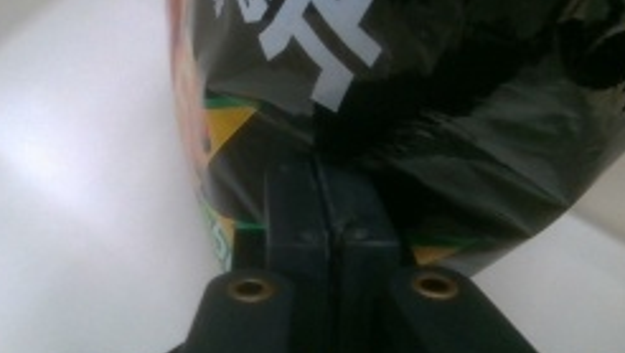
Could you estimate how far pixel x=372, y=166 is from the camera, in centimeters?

Approximately 9.0 cm.

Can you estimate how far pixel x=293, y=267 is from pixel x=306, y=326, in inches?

Approximately 0.4 in.

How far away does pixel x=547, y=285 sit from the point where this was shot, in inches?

Approximately 7.7 in.

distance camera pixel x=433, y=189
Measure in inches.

Approximately 3.5 in.

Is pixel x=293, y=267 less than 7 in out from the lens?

Yep.

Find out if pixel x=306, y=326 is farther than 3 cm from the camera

Yep.

